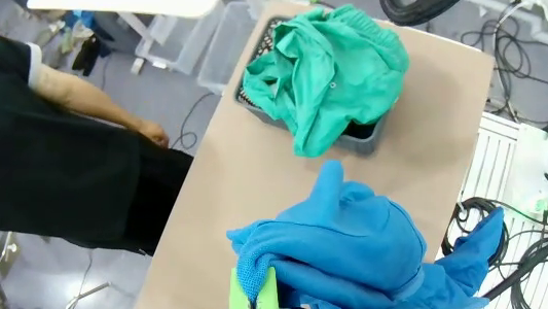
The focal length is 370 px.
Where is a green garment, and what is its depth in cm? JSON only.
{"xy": [333, 69], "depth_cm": 57.8}
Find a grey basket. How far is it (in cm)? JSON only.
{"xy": [359, 138], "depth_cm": 70.6}
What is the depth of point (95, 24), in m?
1.95
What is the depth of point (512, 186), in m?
0.77
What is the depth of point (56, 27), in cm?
257.7
